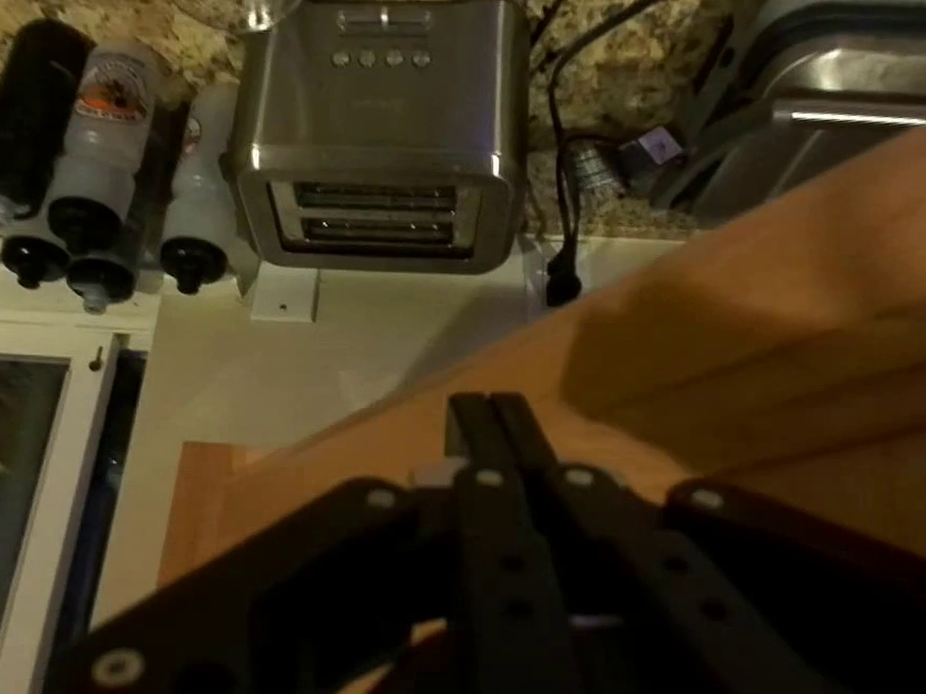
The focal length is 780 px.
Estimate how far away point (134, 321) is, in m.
0.899
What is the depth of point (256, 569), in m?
0.103
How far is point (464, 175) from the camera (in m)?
0.656
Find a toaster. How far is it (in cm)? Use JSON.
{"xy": [376, 141], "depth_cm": 65.9}
